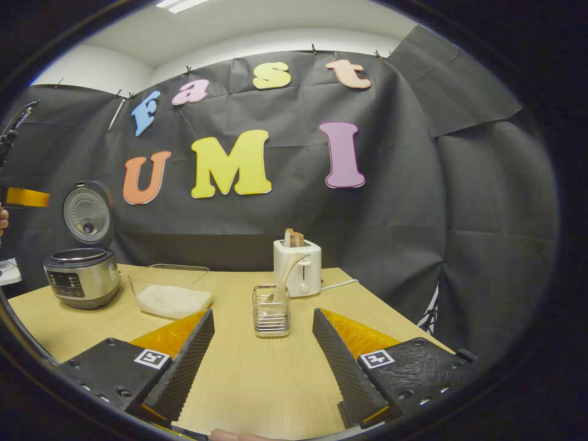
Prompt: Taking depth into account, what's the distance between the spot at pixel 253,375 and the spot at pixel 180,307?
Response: roughly 10.7 inches

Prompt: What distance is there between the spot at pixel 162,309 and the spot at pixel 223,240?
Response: I get 17.8 inches.

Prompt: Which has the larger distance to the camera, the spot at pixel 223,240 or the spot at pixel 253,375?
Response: The spot at pixel 223,240 is further away.

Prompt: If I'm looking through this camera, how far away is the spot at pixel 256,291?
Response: The spot at pixel 256,291 sits about 17.4 inches away.

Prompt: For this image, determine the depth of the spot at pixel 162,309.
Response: The spot at pixel 162,309 sits about 14.6 inches away.

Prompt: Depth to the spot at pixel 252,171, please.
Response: About 30.8 inches from the camera.

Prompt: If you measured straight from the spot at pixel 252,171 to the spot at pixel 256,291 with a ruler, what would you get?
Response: Somewhere around 21.5 inches.

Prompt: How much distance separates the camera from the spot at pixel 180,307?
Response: The camera is 15.0 inches from the spot at pixel 180,307.

